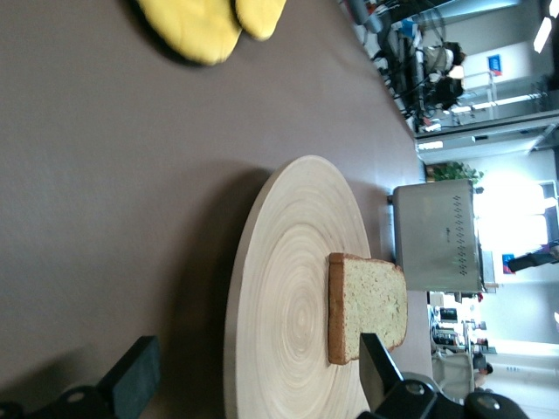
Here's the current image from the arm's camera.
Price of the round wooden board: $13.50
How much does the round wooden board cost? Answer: The round wooden board costs $13.50.
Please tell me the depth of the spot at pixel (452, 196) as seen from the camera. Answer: 72.0 cm
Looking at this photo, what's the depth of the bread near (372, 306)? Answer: 39.7 cm
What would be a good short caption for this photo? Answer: Bread slice on a round wooden board
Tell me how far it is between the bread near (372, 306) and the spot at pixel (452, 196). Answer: 43.9 cm
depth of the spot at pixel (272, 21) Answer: 26.8 cm
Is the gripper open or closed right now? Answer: Open
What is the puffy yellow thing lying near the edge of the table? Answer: An oven mitt
